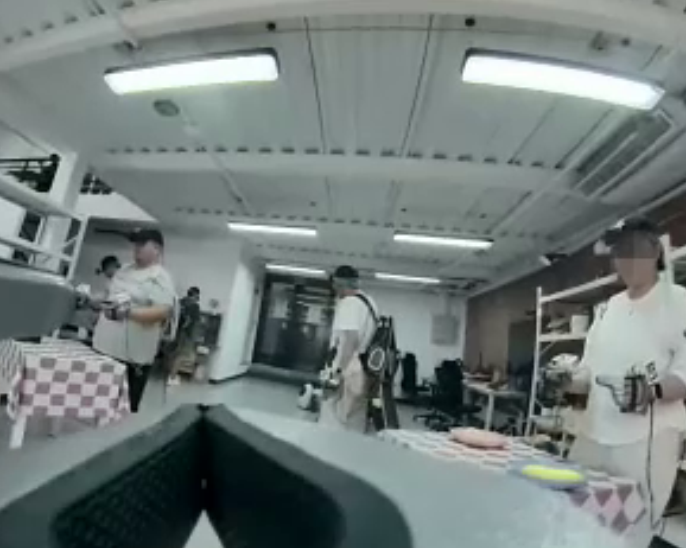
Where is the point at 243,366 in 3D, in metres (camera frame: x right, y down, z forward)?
(-1.685, 1.680, 6.200)

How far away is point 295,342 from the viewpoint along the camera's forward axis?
6.46 metres

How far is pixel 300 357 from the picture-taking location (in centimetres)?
644.2

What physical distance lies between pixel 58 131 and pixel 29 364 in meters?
2.94

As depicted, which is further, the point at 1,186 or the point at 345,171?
the point at 345,171

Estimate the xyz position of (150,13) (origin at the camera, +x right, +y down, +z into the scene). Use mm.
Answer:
(-1020, -1569, 1582)

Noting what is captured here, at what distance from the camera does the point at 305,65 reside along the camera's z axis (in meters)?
2.31

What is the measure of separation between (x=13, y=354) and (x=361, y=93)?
2.98 m

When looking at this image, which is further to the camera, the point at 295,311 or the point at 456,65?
the point at 295,311

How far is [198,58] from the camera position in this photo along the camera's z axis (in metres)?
1.73

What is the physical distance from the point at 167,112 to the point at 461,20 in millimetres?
2027

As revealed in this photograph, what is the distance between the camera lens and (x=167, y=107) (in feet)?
7.07

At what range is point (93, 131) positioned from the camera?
3.04 m

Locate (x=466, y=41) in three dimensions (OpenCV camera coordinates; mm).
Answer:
(859, -1385, 2076)

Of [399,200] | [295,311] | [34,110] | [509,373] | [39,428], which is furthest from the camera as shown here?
[295,311]

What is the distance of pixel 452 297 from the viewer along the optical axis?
6701 mm

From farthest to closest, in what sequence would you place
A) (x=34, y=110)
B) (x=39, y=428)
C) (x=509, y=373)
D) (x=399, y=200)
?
(x=509, y=373) > (x=399, y=200) > (x=34, y=110) > (x=39, y=428)

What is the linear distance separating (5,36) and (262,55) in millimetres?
2156

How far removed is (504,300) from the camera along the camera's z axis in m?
6.13

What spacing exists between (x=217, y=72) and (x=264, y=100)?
91.2 centimetres

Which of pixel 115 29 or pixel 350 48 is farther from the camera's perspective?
pixel 350 48

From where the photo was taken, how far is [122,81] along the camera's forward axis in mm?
1806

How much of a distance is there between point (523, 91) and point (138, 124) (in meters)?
3.38
